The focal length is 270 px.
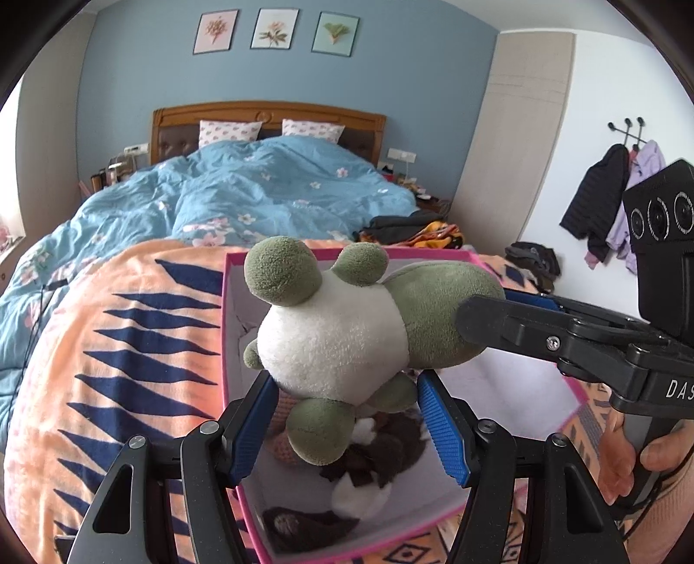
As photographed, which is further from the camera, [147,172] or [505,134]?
[505,134]

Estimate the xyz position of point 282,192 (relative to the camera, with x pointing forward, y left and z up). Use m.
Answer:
(1.050, 0.286, 0.489)

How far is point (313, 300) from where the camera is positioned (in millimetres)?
101

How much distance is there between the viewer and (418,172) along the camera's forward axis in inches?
79.10

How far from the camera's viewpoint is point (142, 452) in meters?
0.05

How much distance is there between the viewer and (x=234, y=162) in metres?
1.15

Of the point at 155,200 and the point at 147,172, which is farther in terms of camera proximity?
the point at 147,172

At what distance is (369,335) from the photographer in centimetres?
10.2

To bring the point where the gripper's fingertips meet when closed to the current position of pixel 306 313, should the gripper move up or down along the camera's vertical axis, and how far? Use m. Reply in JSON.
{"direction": "up", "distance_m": 0.032}

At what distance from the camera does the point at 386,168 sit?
194.4 centimetres

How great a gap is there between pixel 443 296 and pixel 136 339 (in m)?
0.33

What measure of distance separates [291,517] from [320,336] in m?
0.13

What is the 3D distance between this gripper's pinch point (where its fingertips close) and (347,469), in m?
0.09

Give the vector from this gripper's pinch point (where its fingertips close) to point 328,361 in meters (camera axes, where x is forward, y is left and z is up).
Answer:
(-0.030, 0.008, 0.014)

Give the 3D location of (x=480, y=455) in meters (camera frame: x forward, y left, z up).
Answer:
(0.064, -0.039, -0.044)

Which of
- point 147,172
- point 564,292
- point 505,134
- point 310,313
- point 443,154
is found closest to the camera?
point 310,313

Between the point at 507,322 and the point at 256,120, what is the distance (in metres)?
2.01

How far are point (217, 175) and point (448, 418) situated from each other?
1.17 meters

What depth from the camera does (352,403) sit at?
0.11m

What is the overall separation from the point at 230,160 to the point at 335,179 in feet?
1.98

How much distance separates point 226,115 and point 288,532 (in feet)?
6.88

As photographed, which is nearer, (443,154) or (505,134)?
(505,134)

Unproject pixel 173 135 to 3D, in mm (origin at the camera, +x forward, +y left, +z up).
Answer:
(1318, 1262, 1229)

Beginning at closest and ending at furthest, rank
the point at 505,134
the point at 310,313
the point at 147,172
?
the point at 310,313, the point at 147,172, the point at 505,134

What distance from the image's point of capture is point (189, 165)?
119.6cm

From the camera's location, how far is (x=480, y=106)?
5.323 ft

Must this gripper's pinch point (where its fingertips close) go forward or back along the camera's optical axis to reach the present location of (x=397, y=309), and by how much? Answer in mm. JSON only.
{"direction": "back", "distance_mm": 23}
